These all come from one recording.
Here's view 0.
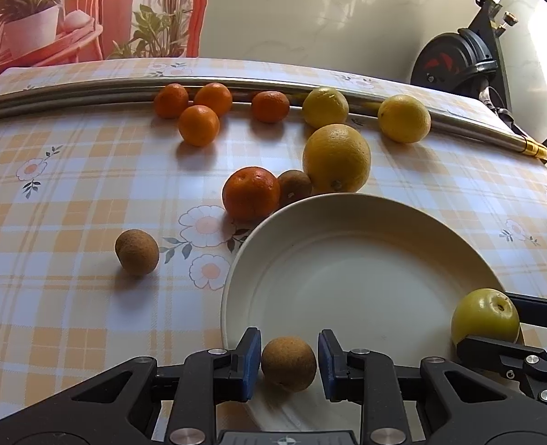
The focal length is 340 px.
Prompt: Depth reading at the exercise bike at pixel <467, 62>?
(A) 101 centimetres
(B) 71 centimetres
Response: A

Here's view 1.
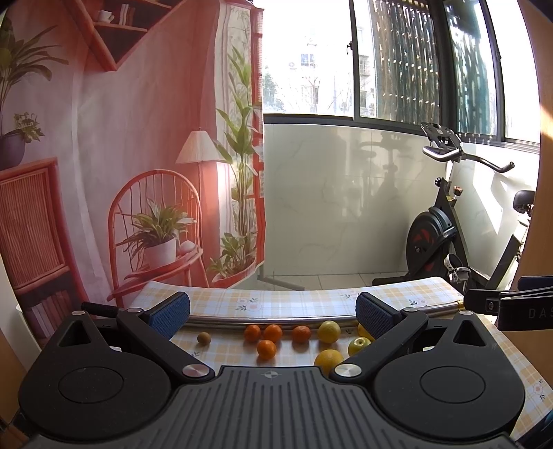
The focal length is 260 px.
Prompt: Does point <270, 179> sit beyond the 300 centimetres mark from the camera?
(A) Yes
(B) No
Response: B

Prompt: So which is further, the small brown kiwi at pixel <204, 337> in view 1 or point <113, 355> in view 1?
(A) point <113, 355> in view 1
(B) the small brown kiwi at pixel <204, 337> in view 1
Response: B

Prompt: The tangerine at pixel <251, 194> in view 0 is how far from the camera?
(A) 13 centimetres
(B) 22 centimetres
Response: B

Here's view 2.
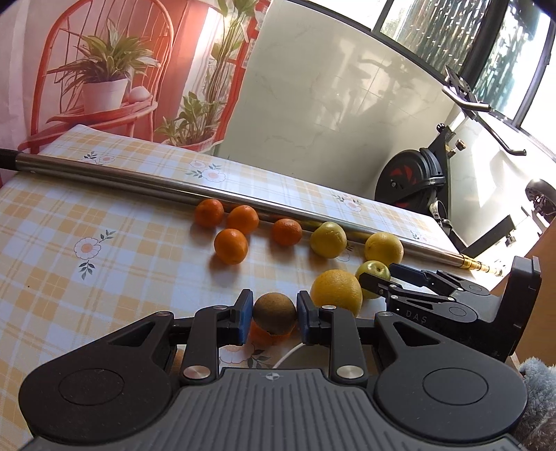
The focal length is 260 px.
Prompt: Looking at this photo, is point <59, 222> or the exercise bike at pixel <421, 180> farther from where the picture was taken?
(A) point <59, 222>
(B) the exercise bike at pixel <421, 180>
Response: B

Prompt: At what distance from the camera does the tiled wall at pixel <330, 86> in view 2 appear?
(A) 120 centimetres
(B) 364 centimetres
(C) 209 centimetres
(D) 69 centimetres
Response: A

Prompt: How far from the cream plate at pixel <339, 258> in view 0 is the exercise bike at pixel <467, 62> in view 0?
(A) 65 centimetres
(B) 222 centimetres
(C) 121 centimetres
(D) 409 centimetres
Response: C

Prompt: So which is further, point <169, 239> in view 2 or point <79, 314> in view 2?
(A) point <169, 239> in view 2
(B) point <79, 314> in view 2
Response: A

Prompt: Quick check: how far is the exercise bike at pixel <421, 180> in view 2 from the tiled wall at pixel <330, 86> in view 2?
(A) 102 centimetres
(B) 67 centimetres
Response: B

